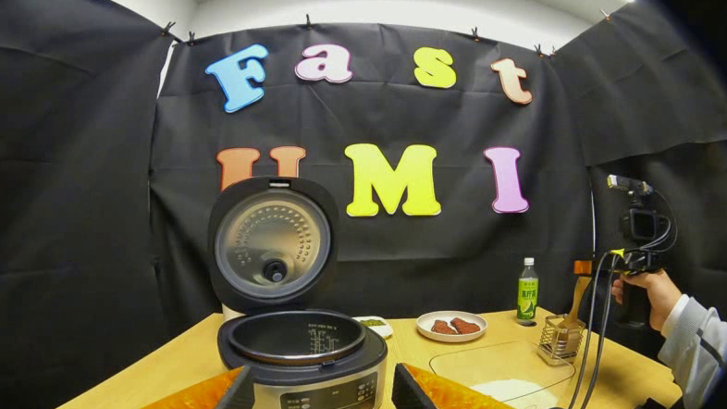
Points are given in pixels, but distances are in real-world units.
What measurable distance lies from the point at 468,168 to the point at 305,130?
64.5cm

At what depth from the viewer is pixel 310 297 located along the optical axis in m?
0.480

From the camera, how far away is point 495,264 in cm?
105.0

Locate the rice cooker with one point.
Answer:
(303, 372)

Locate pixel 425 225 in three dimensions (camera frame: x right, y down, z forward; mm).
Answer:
(232, 83, 1074)

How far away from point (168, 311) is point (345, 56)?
1.354 m

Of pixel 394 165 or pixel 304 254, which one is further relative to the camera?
pixel 394 165

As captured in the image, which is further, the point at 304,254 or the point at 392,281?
the point at 392,281

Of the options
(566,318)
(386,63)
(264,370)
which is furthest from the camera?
(386,63)

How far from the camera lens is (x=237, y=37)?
42.00 inches

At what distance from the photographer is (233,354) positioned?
0.292 m

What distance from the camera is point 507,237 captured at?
1.063 meters

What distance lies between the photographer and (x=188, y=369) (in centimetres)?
41.6

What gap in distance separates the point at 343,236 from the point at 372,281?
212 mm

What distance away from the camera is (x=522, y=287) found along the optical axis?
2.490 feet

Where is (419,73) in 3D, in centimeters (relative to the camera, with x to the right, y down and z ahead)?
(25.0, -64.1, 113.6)

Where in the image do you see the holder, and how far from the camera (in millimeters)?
[558,342], 457 millimeters

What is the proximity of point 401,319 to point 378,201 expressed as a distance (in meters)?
0.483

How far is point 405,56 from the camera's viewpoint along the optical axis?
114.0 centimetres
